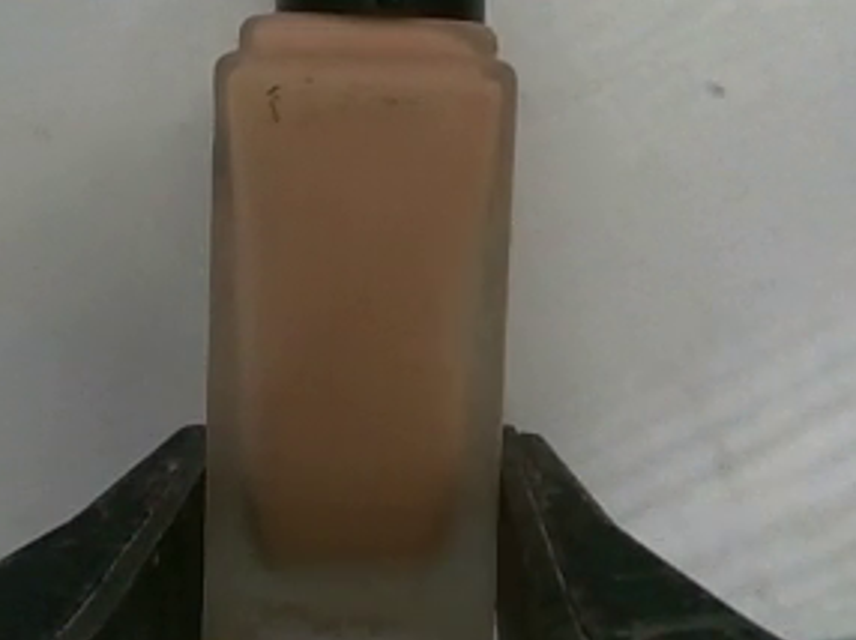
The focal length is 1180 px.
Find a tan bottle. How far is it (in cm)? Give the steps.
Pixel: (369, 97)
Edge pixels: (216, 198), (506, 205)
Apparent span = √((506 − 216)² + (205 − 198)²) = 290 px
Actual span ≈ 3.0 cm
Distance from the camera = focal length × actual span / apparent span = 1180 × 3.0 / 290 = 12.2 cm
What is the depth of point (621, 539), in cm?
10.5
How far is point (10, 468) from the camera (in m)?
0.157
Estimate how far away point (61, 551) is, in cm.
10.0
